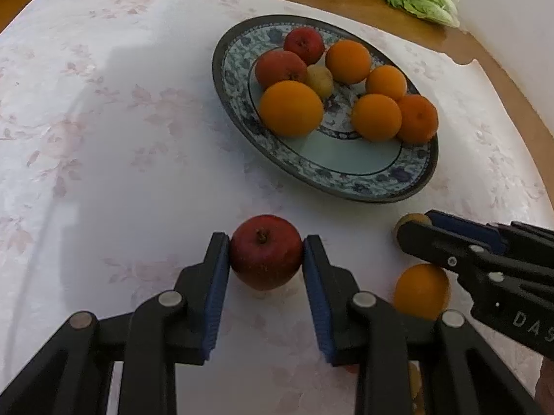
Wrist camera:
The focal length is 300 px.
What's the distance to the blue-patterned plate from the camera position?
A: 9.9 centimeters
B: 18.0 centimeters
B

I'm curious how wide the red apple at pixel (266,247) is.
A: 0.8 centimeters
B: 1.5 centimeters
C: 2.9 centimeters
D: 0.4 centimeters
C

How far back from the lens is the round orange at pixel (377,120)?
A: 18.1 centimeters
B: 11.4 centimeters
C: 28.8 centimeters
A

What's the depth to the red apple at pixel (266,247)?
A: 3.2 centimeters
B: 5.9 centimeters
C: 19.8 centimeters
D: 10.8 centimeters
D

